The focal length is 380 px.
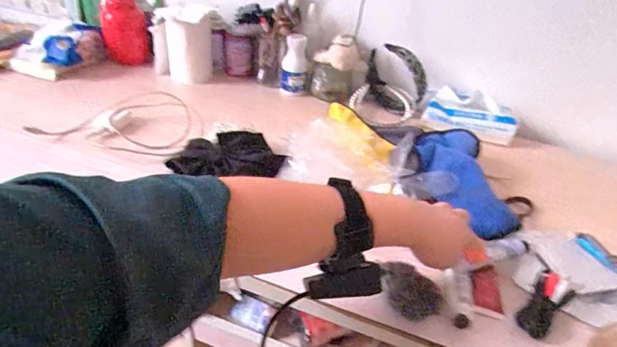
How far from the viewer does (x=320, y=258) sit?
1.096 ft

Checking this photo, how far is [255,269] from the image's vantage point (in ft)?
1.044

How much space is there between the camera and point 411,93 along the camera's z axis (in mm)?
778

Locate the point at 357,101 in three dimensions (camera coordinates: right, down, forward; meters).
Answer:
(0.100, -0.146, 0.771)

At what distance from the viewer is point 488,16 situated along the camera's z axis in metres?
0.778

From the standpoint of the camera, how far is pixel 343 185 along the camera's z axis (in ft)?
1.151

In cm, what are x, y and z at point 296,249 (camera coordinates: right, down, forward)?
(-1.0, 6.5, 32.5)

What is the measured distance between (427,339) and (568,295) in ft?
0.563

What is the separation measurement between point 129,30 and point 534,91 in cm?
87.9

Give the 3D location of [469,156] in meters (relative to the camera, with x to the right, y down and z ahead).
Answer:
(0.234, -0.024, 0.555)

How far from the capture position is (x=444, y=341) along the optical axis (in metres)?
0.396

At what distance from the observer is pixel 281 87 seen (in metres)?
0.812

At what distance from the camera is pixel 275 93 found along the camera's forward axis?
0.816 m

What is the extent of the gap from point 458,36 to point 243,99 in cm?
48.2

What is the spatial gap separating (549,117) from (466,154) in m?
0.416

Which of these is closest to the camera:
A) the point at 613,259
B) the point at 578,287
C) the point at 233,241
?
the point at 233,241

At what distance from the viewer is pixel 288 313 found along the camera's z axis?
1.806ft

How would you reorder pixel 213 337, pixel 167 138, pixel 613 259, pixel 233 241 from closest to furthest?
pixel 233 241
pixel 613 259
pixel 213 337
pixel 167 138

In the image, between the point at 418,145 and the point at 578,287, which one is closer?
the point at 578,287

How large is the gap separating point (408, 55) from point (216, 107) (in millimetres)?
401

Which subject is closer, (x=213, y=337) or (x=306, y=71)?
(x=213, y=337)

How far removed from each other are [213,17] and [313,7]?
201 millimetres

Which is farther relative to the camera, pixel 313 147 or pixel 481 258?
pixel 313 147
